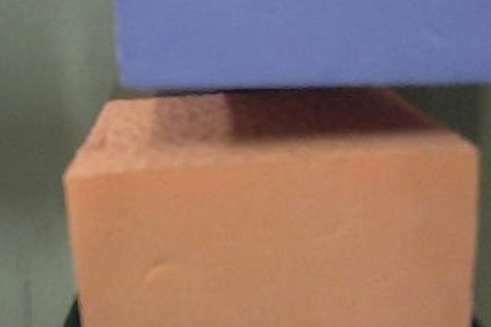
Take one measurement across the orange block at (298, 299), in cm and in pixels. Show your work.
True size: about 5.5 cm
Opposite edges: (81, 299), (470, 299)
Size in pixels = 470 - 81 = 389 px
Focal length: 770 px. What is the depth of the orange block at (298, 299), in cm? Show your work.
Depth = focal length * true size / size in pixels = 770 * 5.5 / 389 = 10.9 cm
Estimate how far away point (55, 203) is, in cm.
17.1
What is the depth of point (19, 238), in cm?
17.2
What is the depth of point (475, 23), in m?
0.101
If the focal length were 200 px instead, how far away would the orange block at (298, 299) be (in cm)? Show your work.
Depth = focal length * true size / size in pixels = 200 * 5.5 / 389 = 2.8 cm
